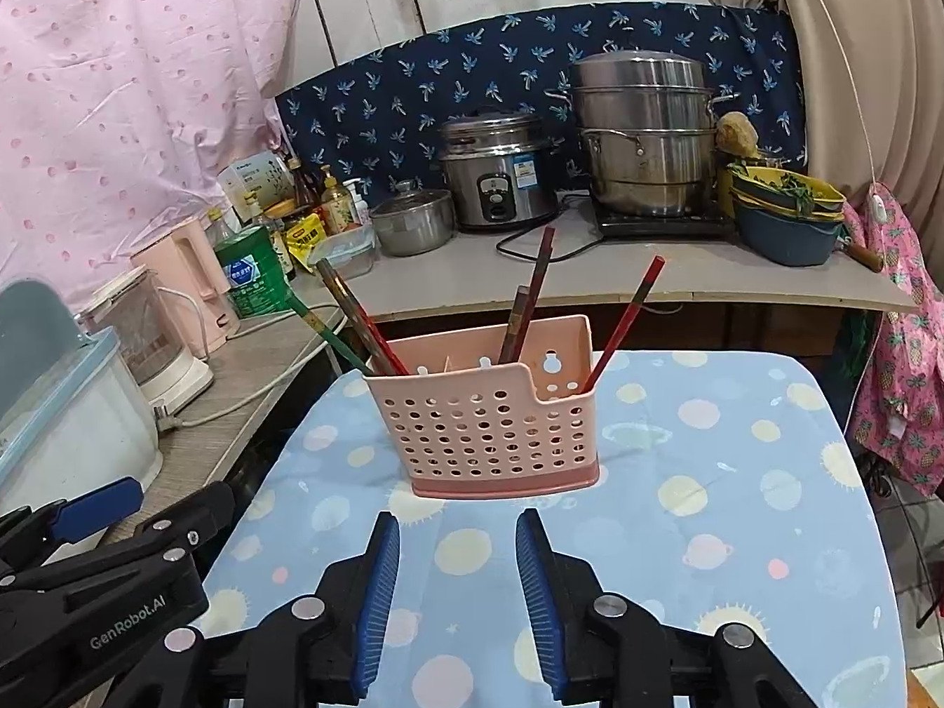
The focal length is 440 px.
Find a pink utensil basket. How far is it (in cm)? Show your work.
Location: (475, 426)
Edges: (387, 426), (593, 400)
Span in pixels = √((593 − 387)² + (426 − 400)²) = 208 px
Real span ≈ 17.7 cm
Depth = focal length × real span / span in pixels = 440 × 17.7 / 208 = 37.4 cm
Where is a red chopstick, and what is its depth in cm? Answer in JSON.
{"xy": [631, 312], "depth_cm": 28.6}
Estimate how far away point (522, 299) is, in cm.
32.8
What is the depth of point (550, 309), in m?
0.638
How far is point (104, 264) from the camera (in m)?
0.569
